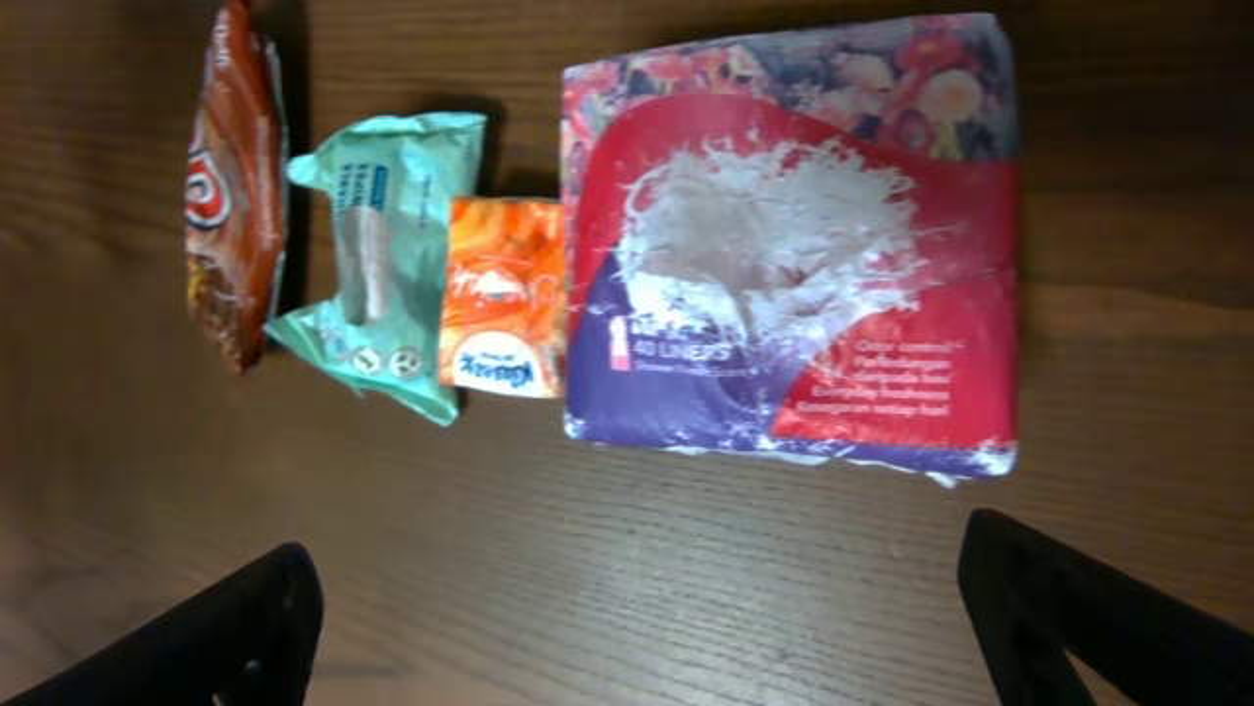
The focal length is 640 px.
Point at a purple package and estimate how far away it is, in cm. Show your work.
Pixel: (790, 167)
Endpoints: (573, 245), (1013, 245)
Size in the image = 1013 - 573 = 440 px
Actual size ≈ 12.2 cm
Distance = focal length * actual size / size in the image = 640 * 12.2 / 440 = 17.7 cm
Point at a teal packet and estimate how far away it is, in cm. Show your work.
Pixel: (394, 165)
Endpoints: (360, 389), (386, 115)
Size in the image = sqrt((386 - 360)^2 + (389 - 115)^2) = 275 px
Actual size ≈ 11.0 cm
Distance = focal length * actual size / size in the image = 640 * 11.0 / 275 = 25.6 cm
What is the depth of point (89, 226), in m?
0.356
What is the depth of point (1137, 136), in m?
0.194
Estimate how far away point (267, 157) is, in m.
0.287
